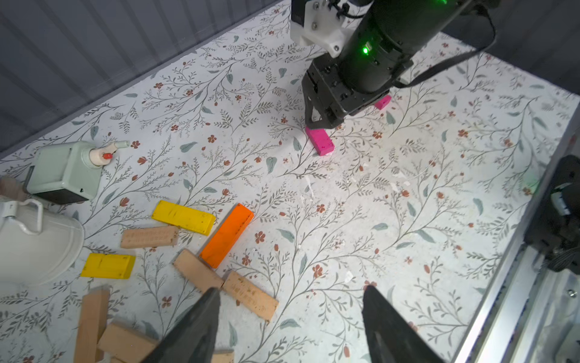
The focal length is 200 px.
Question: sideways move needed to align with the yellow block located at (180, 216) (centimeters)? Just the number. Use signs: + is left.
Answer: 16.5

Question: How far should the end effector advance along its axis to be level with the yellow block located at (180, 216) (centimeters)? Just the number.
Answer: 18.9

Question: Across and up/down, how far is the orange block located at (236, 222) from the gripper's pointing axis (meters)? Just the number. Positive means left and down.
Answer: 0.079, 0.101

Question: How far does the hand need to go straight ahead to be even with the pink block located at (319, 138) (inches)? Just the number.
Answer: 11.5

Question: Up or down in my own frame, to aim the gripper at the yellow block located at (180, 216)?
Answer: down

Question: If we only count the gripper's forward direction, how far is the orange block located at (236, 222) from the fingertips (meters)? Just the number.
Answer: 0.182

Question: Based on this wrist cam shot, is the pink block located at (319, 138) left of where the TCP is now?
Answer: no

